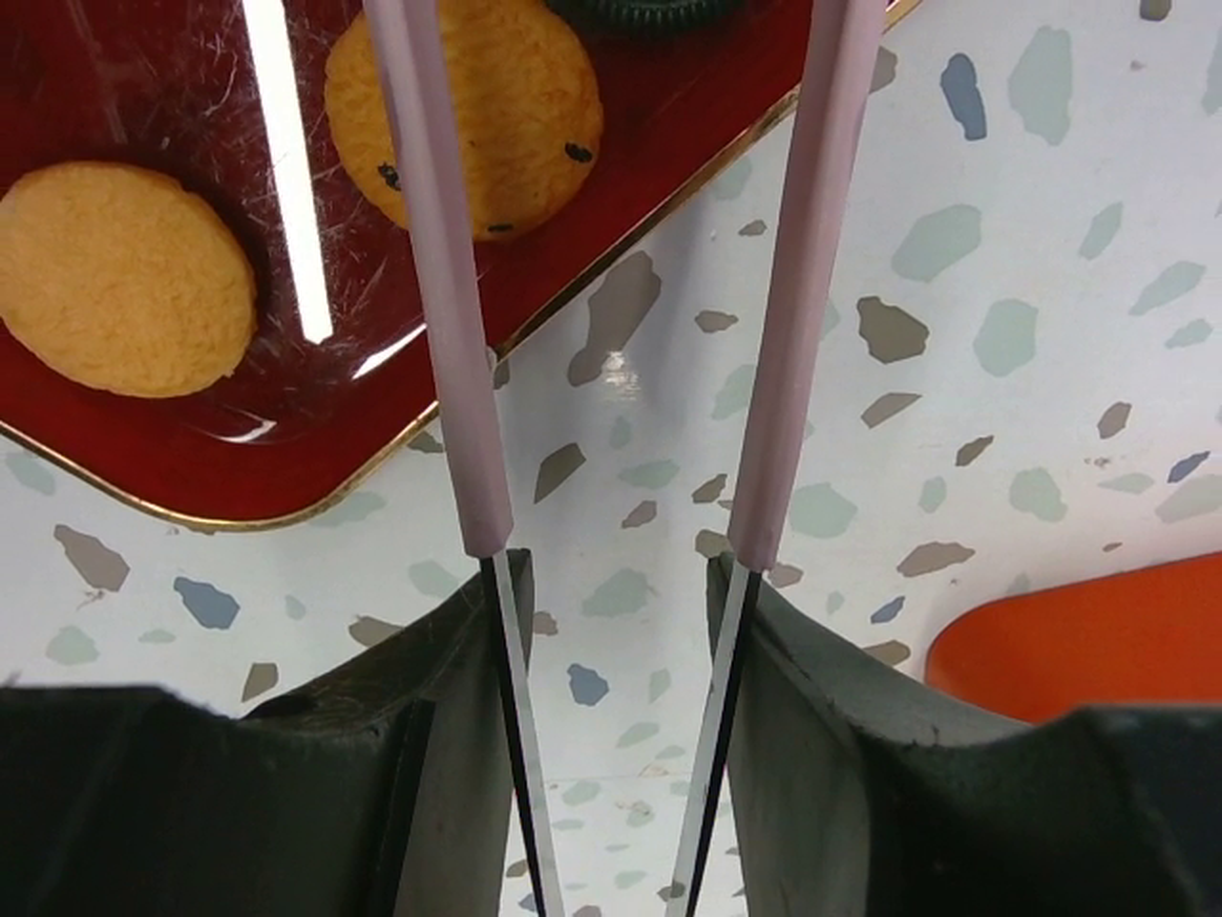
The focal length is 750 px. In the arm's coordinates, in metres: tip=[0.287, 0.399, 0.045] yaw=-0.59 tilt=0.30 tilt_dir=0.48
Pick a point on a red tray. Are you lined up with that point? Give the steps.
Red tray: pixel (134, 81)
Where the gripper would land: (600, 472)
Gap right in the image ≈ -0.072 m
Gap up in the image ≈ 0.084 m
Image right, in the arm's axes = (cos(yaw), sin(yaw)) = (cos(-0.59), sin(-0.59)) = (0.831, -0.556)
Image up, in the arm's axes = (-sin(yaw), cos(yaw)) = (0.556, 0.831)
Move = gap right × image right + gap up × image up = -0.072 × (0.831, -0.556) + 0.084 × (0.556, 0.831) = (-0.013, 0.110) m
New position = tip + move = (0.287, 0.399) + (-0.013, 0.110) = (0.274, 0.509) m
Length of the move = √((-0.013)² + 0.110²) = 0.111 m
Lined up (within 0.02 m)? 0.111 ≥ 0.02, so no
